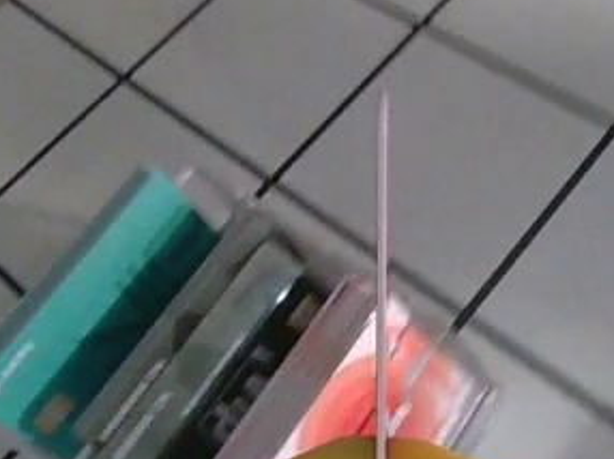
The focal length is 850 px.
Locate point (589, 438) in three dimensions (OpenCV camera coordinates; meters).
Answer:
(0.092, 0.068, 0.277)

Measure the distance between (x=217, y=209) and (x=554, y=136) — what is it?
0.460 ft

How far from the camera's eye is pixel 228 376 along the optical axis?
26.4 centimetres

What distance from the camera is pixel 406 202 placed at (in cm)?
33.4

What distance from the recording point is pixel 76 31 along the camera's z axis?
424 millimetres

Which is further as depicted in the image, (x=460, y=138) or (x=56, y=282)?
(x=460, y=138)

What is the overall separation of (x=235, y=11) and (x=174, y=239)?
0.168 metres

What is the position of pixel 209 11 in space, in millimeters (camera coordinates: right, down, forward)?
(-47, -106, 410)

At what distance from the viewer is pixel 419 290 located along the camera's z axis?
31.6 cm

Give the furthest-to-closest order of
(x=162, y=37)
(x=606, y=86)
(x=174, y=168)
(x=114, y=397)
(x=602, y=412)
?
(x=162, y=37) → (x=174, y=168) → (x=606, y=86) → (x=602, y=412) → (x=114, y=397)

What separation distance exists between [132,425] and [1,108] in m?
0.217

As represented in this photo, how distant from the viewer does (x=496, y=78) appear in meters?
0.353

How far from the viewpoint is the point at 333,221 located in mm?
338

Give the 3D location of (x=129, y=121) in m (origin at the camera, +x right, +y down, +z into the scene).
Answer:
(-0.080, -0.049, 0.388)

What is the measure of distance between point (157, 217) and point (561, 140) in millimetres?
163

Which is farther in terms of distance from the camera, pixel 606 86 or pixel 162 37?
pixel 162 37

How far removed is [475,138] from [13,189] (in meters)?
0.204

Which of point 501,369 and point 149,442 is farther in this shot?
point 501,369

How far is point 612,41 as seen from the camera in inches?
13.69

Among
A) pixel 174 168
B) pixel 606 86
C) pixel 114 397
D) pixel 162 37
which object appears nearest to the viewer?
pixel 114 397

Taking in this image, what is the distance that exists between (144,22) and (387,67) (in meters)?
0.128

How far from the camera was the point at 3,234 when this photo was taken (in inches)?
14.68

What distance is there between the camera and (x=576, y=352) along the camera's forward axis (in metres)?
0.291
